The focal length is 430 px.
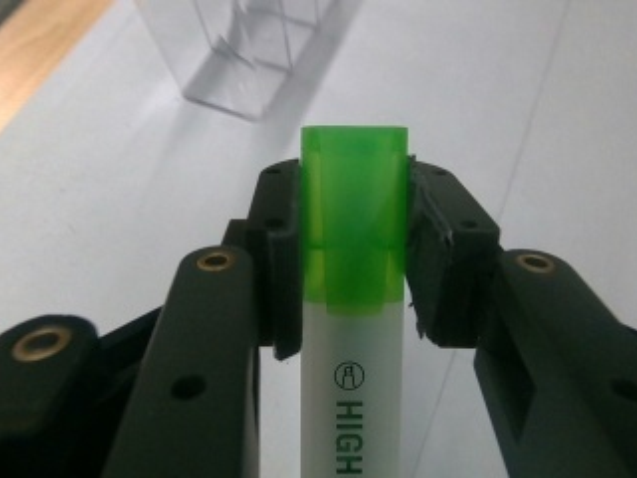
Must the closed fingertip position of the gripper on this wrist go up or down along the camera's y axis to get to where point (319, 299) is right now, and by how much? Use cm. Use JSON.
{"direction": "down", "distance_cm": 1.9}

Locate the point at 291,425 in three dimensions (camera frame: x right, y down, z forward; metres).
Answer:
(-0.012, 0.082, 0.190)

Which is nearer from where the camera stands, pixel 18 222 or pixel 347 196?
pixel 347 196

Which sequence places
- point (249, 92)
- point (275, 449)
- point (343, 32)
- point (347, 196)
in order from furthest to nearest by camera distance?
point (343, 32)
point (249, 92)
point (275, 449)
point (347, 196)

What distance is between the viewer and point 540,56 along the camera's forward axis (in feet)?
0.863

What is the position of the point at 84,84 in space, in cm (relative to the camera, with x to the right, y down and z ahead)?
(-15.4, -10.2, 28.5)

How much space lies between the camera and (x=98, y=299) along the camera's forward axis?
0.221 metres

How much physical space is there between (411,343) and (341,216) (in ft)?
0.397

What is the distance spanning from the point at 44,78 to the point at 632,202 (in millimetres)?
386

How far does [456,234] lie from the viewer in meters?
0.080

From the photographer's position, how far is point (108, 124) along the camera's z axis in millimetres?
269

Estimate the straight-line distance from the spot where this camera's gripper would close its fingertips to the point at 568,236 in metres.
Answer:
0.161

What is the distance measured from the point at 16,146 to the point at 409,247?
10.71 inches

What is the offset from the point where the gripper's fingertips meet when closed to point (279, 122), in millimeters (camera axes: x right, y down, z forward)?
(-29, -65, 152)

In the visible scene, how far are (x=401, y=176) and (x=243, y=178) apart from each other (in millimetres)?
159

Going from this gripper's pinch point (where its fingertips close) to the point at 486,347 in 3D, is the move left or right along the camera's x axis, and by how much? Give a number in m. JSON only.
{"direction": "right", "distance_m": 0.027}

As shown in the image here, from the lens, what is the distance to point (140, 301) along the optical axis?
219mm

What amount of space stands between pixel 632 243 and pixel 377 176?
181 mm

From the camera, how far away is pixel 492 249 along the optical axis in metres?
0.082

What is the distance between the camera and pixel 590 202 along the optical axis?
0.221 metres

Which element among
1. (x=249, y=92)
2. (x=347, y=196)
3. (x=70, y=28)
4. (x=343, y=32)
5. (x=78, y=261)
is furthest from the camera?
(x=70, y=28)

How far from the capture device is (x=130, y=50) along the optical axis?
29.5 centimetres

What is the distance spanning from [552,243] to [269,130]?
0.546 feet

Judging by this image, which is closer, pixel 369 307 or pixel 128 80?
pixel 369 307

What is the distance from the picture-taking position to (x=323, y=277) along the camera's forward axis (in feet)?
0.336

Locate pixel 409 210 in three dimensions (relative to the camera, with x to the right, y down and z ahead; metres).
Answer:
(0.022, -0.007, 0.103)

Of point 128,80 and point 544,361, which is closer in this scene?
point 544,361
